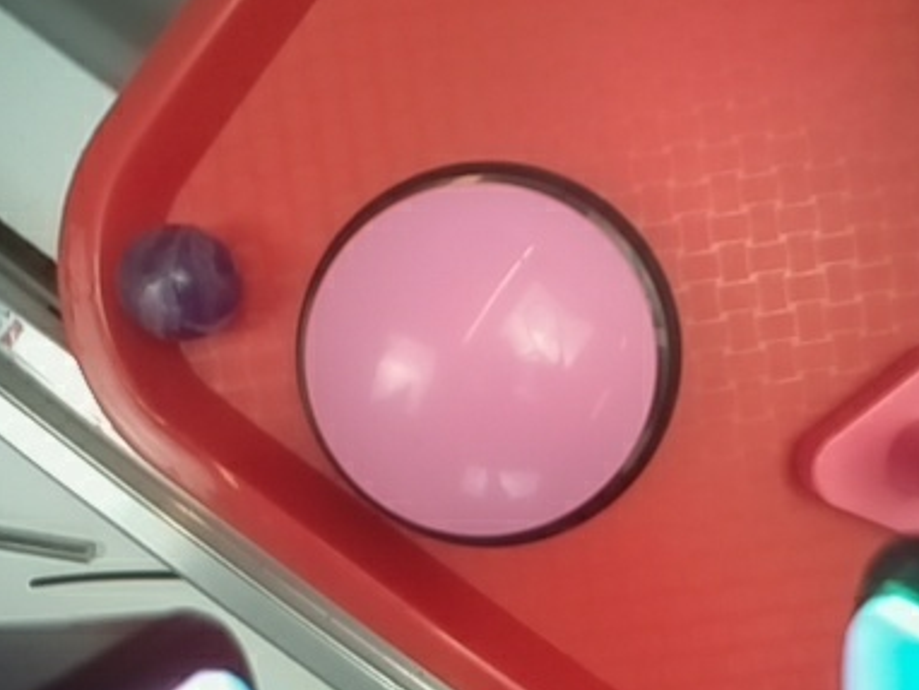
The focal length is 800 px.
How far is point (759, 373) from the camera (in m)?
0.185
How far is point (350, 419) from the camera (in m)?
0.152
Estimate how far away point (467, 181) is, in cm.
15.0
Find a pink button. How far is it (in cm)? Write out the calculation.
Location: (489, 342)
Endpoints: (301, 354), (677, 354)
Size in the image = 677 - 301 = 376 px
Physical size: about 7.3 cm
Depth = focal length * physical size / size in the image = 800 * 7.3 / 376 = 15.5 cm
